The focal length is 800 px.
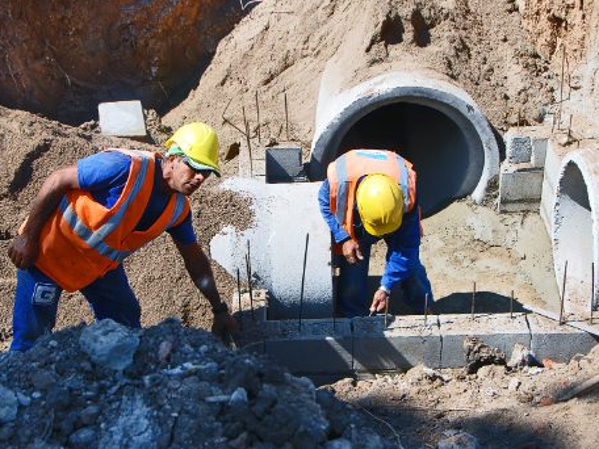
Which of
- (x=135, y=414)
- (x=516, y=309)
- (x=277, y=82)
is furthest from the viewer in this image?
(x=277, y=82)

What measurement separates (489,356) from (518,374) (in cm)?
22

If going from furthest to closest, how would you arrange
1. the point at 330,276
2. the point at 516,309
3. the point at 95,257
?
the point at 516,309 > the point at 330,276 > the point at 95,257

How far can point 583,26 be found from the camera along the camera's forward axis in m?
7.21

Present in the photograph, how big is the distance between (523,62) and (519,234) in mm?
1881

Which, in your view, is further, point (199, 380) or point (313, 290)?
point (313, 290)

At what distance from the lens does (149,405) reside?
2743 mm

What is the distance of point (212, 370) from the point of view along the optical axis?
2.88m

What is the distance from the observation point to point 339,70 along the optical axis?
731cm

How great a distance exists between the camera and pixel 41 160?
5.77 metres

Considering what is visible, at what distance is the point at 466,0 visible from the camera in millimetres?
7927

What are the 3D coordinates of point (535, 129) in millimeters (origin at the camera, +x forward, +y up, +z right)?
(6998, 833, 2063)

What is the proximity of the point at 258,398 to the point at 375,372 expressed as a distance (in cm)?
222

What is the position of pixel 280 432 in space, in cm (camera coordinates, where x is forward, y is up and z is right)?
(266, -69, -6)

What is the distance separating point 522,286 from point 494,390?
6.71 feet

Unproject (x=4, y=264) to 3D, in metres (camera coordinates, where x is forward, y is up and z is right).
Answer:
(5.01, -0.25, -1.85)

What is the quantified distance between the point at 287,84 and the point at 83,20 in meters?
2.41

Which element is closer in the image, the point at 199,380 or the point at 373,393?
the point at 199,380

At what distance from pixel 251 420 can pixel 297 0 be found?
6.62m

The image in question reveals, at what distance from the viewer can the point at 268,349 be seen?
185 inches

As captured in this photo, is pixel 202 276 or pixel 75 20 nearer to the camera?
pixel 202 276

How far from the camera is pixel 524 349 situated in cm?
471

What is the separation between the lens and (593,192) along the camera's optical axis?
524 centimetres
